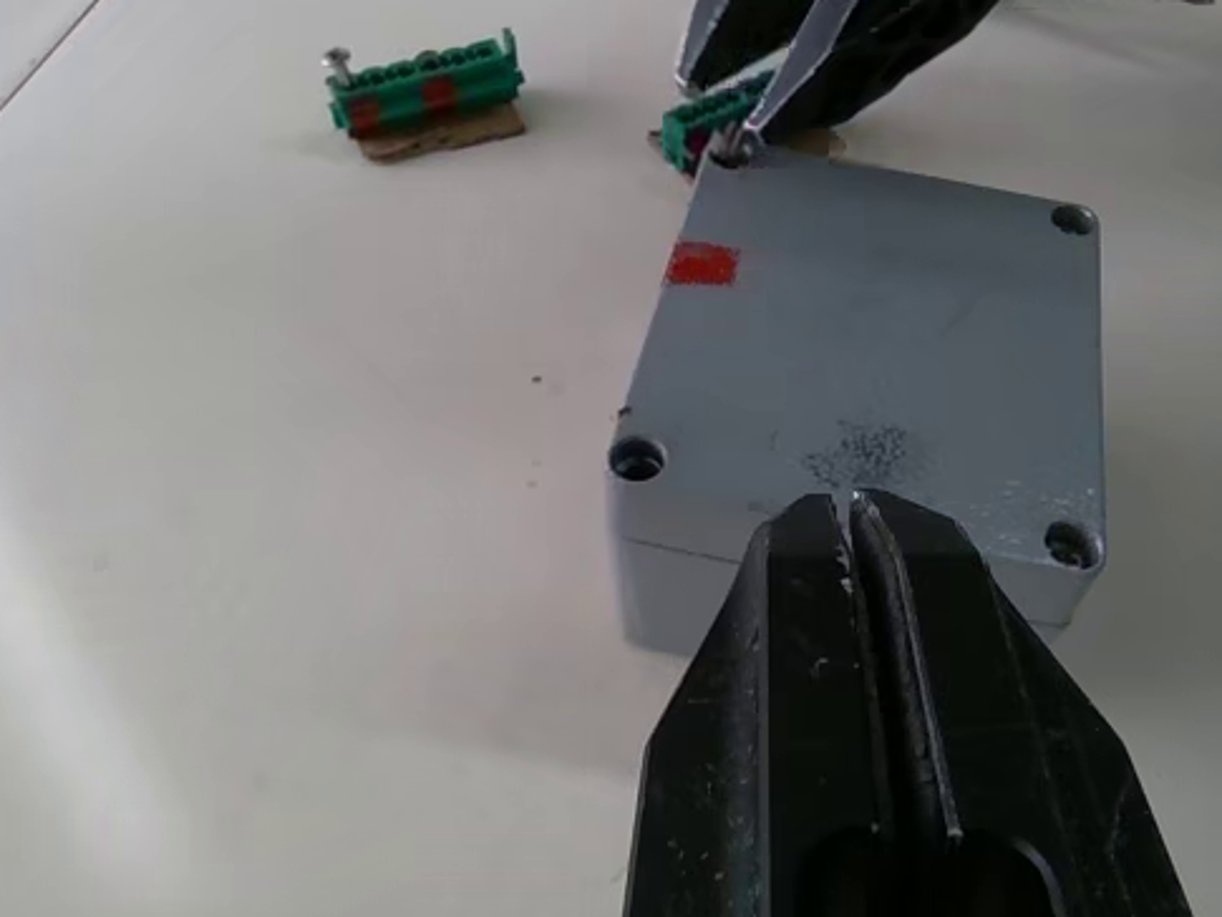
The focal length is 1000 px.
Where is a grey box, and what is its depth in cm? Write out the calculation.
Location: (862, 326)
Endpoints: (629, 404), (1100, 393)
Size in pixels = √((1100 - 629)² + (404 - 393)²) = 471 px
Real size ≈ 7.4 cm
Depth = focal length · real size / size in pixels = 1000 · 7.4 / 471 = 15.7 cm
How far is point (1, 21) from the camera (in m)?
0.28
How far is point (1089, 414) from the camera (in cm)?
15.4
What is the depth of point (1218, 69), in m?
0.31
